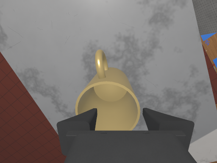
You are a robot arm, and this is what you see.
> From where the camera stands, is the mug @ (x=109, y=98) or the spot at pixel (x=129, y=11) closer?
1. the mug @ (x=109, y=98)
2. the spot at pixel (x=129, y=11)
2
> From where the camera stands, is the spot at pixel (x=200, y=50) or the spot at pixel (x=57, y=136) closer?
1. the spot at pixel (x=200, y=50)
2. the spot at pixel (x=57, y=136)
1
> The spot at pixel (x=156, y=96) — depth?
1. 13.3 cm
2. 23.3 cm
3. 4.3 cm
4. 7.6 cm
2
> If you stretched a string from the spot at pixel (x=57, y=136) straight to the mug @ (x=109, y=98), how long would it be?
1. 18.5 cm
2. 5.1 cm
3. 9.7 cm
1
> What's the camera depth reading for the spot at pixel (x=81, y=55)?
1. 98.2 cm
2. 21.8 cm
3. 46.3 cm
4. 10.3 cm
2
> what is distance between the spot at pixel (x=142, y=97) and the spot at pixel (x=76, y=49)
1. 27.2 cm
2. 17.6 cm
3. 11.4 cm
2
